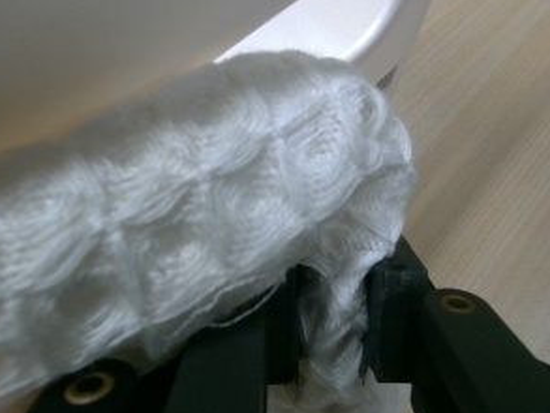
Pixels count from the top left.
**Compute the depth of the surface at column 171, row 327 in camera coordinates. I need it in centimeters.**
approx. 6.4 centimeters

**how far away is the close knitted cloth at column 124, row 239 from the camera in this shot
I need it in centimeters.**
approx. 6.0 centimeters

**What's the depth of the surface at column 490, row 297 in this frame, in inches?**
approx. 6.1 inches

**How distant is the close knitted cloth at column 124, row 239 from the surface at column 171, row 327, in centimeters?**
approx. 1.6 centimeters

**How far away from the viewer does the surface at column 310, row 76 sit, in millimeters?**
approx. 69 millimeters

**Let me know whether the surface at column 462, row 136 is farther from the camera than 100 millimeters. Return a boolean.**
true

